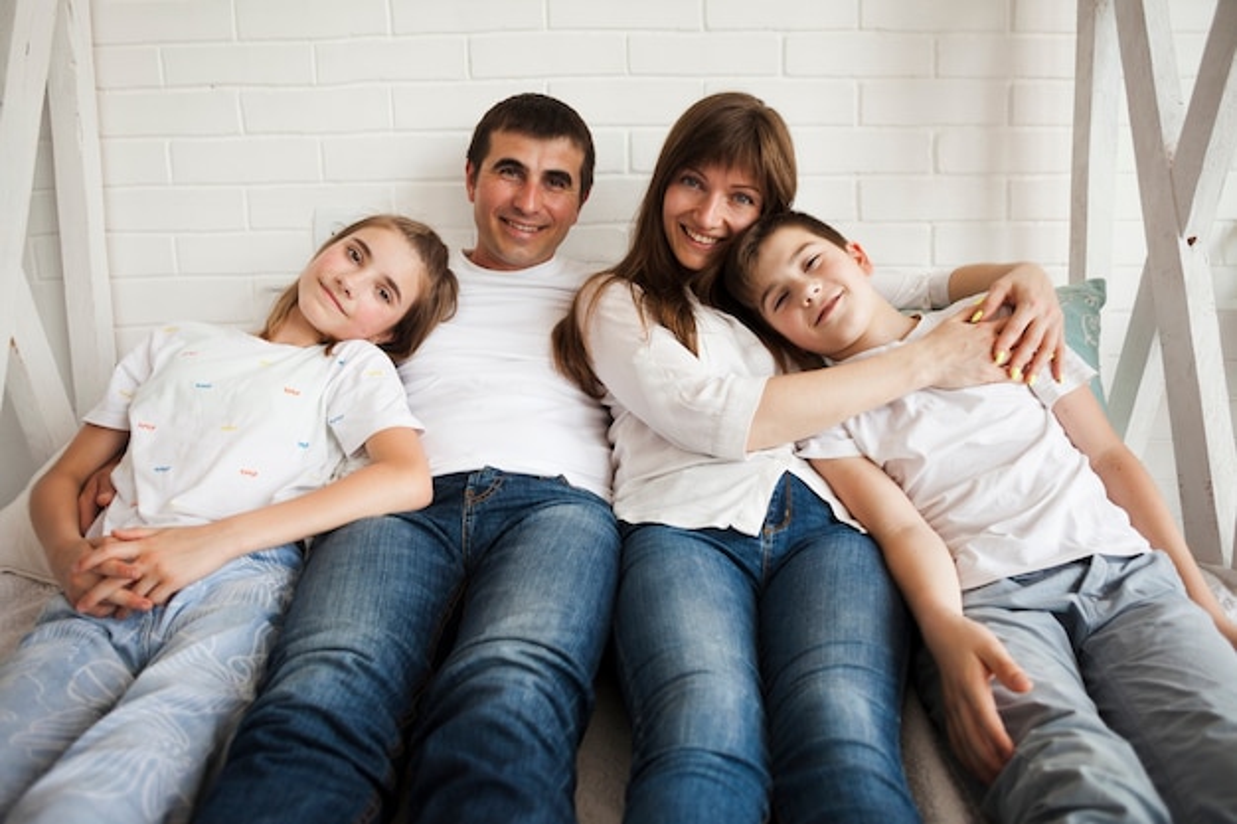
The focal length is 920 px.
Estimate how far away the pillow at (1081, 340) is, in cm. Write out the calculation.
Endpoints: (1103, 279), (1103, 407)
Real span ≈ 23.0 cm
Span in the image = 407 − 279 = 128 px
Distance from the camera = focal length × real span / span in the image = 920 × 23.0 / 128 = 165.3 cm
